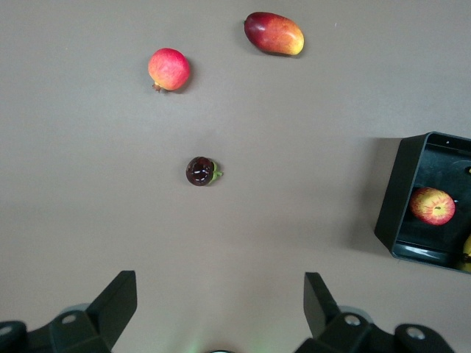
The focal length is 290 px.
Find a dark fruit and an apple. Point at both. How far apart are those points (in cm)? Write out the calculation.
Dark fruit: at (200, 170), depth ≈ 58.2 cm
Apple: at (432, 205), depth ≈ 54.7 cm
Difference in the image plane ≈ 45.7 cm
Depth difference = 58.2 - 54.7 = 3.5 cm
Total distance = √(difference in the image plane² + depth difference²) = √(45.7² + 3.5²) = 45.8 cm
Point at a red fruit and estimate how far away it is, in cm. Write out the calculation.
Location: (168, 69)
Edges: (147, 69), (190, 69)
Span in the image = 190 - 147 = 43 px
True span ≈ 8.2 cm
Distance from the camera = focal length × true span / span in the image = 290 × 8.2 / 43 = 55.3 cm
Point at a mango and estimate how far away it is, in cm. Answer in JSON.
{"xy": [274, 33], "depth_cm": 53.2}
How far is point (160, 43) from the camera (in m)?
0.599
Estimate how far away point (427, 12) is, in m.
0.565
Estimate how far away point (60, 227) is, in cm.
66.7
